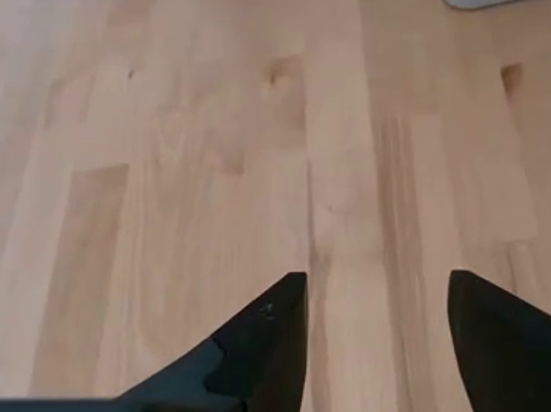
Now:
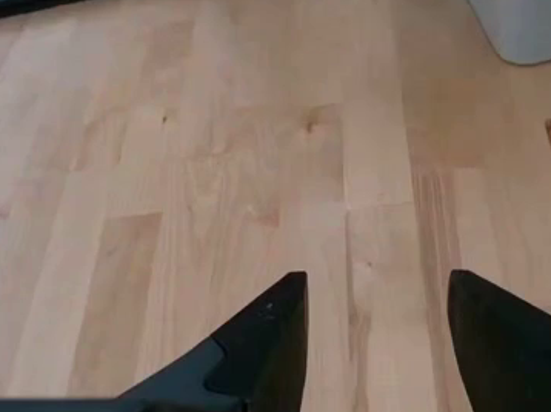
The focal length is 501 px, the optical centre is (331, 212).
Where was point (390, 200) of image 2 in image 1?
[350, 147]
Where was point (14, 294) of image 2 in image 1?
out of view
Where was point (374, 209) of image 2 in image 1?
[335, 156]
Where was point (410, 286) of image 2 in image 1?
[367, 228]
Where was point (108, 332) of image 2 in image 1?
[78, 281]
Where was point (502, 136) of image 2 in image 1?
[459, 83]
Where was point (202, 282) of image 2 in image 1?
[168, 230]
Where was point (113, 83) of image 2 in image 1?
[78, 40]
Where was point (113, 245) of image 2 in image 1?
[81, 198]
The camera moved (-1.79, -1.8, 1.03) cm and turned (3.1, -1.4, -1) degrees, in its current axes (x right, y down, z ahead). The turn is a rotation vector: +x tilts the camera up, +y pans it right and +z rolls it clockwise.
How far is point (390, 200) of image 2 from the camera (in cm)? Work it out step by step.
In image 1: (350, 147)
Lens distortion: small
Corrected for the turn = (350, 147) rotated by (-3.1, 1.4, 1) degrees = (363, 175)
Shift in x = 363 - 390 = -27 px
Pixels from centre = 363 - 331 = 32 px
Depth = (focal length * move right - pixels from centre * move ahead) / shift = (501 * (-1.79) - 32 * 1.03) / (-27) = (-896.79 - 32.96) / (-27) = -929.75 / (-27) = 34.4 cm
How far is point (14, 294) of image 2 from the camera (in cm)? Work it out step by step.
In image 1: out of view, so can't triangulate
Depth by eye ≈ 36.8 cm
